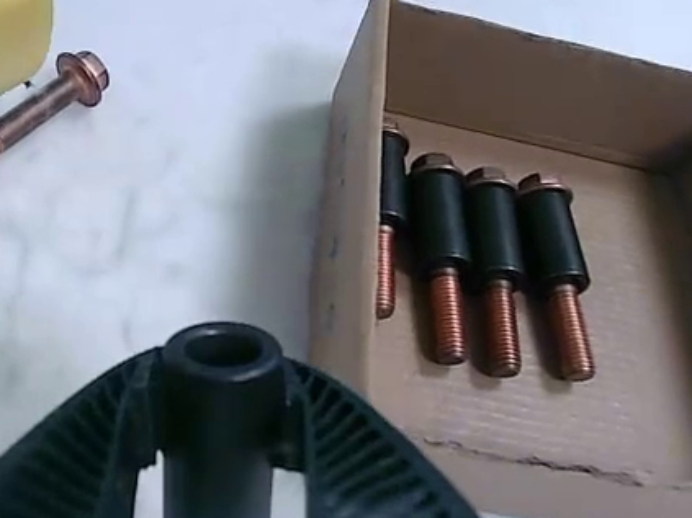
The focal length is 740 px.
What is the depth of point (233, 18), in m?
0.307
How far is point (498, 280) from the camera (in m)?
0.239
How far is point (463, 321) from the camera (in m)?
0.231
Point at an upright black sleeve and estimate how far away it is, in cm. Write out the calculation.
Position in the image: (220, 468)
Edges: (162, 441), (282, 443)
Size in the image = sqrt((282 - 162)^2 + (443 - 441)^2) = 120 px
True size ≈ 2.0 cm
Distance = focal length * true size / size in the image = 740 * 2.0 / 120 = 12.3 cm
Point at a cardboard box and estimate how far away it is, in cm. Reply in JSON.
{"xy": [347, 245], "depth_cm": 20.6}
